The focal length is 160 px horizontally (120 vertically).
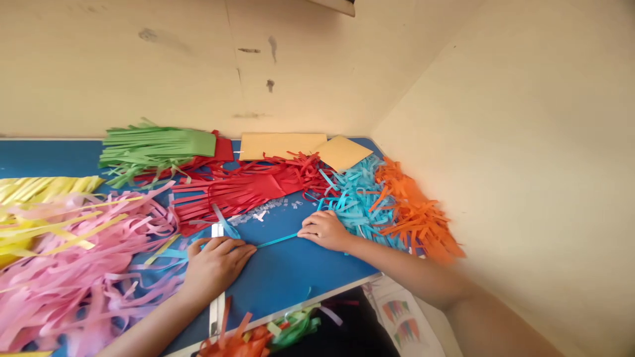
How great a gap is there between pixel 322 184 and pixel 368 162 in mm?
214

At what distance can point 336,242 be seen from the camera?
1.052 ft

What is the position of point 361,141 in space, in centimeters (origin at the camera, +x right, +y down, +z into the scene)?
(17.1, -20.7, 66.2)

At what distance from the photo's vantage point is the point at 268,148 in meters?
0.522

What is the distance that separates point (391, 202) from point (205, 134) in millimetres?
607

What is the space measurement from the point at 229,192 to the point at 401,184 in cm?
48.2

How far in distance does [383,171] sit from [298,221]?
0.352m

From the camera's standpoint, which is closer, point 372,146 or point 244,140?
point 244,140

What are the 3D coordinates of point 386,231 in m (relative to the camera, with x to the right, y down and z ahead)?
(0.173, 0.186, 0.414)

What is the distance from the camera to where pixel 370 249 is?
315 mm

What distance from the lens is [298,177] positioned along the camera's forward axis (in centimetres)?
44.7

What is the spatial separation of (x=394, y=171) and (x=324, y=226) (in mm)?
375

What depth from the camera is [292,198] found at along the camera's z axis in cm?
42.5

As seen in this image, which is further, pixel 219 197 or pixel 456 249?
pixel 456 249

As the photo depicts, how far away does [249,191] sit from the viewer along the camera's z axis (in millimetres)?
403

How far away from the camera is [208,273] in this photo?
24.0 cm

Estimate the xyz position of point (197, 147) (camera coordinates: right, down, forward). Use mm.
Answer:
(-337, -112, 426)

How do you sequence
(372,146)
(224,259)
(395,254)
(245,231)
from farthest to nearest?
(372,146)
(245,231)
(395,254)
(224,259)

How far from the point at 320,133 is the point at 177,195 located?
1.676ft

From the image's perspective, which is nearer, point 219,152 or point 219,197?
point 219,197

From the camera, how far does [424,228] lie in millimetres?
444

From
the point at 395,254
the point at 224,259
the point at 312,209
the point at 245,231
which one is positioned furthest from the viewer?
the point at 312,209

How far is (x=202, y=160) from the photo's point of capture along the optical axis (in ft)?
1.372
